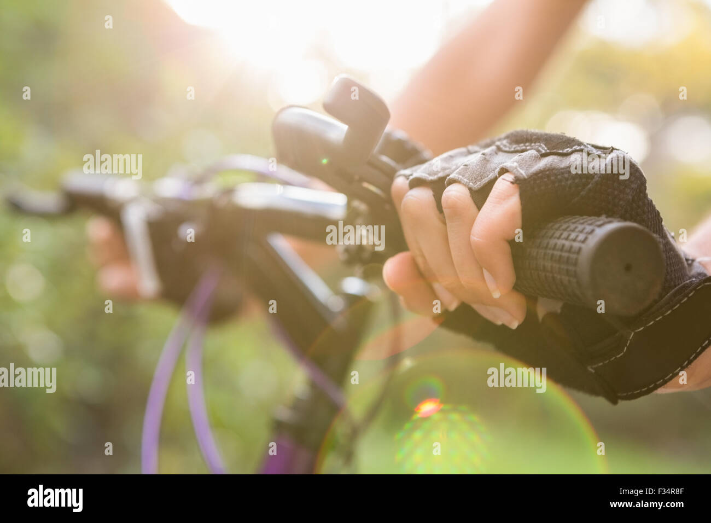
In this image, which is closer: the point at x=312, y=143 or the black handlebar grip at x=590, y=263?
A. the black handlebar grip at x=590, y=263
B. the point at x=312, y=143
A
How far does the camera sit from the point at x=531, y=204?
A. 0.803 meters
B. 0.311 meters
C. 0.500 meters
B
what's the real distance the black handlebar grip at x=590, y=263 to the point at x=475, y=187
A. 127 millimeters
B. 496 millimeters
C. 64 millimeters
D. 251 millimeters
C
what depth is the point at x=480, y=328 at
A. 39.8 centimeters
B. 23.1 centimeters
A
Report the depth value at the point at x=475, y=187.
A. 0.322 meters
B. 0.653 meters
A
